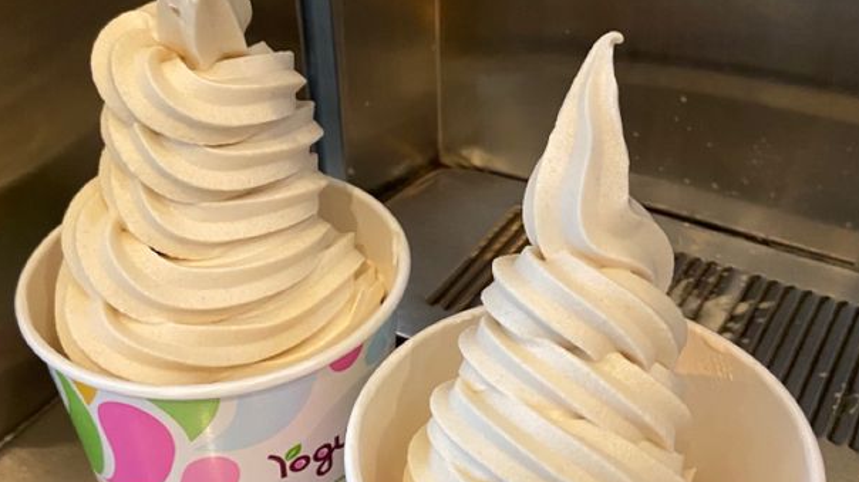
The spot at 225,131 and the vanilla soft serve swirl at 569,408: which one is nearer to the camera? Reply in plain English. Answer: That's the vanilla soft serve swirl at 569,408.
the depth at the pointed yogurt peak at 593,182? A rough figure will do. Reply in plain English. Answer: That's 0.42 m.
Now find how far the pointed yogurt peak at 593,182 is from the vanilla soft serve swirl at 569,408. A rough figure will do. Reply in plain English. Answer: 0.06 m or so.
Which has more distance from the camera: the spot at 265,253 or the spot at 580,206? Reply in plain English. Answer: Farther: the spot at 265,253
